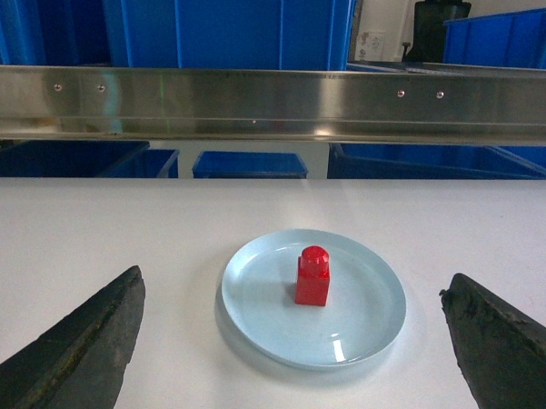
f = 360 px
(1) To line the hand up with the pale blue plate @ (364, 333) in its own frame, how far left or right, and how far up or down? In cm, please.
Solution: Shift 8.3 cm to the right and 20.5 cm down.
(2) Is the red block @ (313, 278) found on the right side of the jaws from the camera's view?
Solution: yes
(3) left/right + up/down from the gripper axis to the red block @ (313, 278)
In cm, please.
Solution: The alignment correction needed for the red block @ (313, 278) in the gripper's frame is 3.7 cm to the right and 16.9 cm down.
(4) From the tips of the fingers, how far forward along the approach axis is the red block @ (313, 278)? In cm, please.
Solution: That'd be 18.6 cm.
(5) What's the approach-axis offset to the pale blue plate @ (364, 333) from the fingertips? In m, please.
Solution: About 0.152 m.
